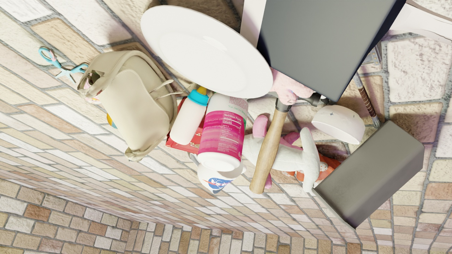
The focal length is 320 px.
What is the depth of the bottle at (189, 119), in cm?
69.1
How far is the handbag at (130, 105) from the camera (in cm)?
63.2
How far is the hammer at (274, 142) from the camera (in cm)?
70.1
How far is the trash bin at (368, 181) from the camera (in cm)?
73.0
